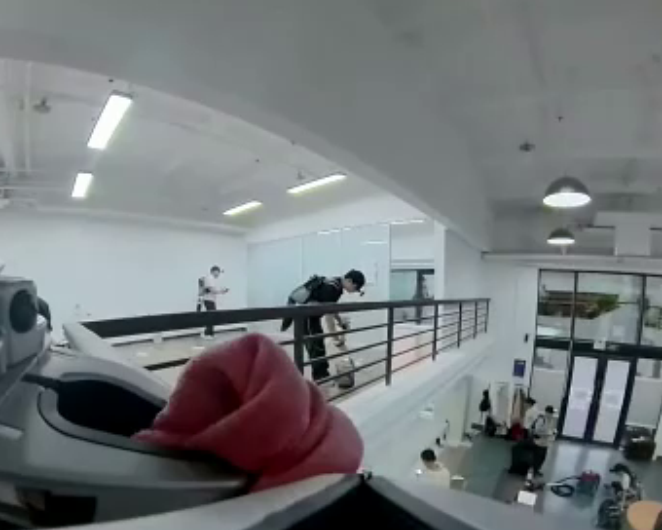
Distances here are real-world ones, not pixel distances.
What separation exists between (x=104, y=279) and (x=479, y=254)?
319.54 inches

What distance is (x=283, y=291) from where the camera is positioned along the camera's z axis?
670.6 cm

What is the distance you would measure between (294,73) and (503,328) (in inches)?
266.17

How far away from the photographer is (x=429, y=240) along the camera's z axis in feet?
22.08

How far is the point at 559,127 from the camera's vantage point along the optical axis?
3.32m

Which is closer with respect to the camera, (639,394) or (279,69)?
(279,69)

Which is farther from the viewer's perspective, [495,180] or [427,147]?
[495,180]

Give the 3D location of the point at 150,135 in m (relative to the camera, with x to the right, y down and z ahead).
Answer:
(-2.866, -2.157, 4.429)

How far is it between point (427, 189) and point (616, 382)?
21.430ft

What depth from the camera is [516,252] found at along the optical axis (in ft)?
19.59

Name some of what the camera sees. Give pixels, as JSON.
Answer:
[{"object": "cloth", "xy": [244, 410]}]

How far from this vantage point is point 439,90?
10.895 ft

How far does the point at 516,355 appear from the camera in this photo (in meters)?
5.92

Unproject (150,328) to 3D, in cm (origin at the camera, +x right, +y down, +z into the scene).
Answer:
(-80.0, 24.5, 119.2)

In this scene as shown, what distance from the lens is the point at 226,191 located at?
7091mm

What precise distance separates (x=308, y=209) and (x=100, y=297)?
474.9cm

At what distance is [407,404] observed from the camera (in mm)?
2513

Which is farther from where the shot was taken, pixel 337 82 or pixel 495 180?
pixel 495 180
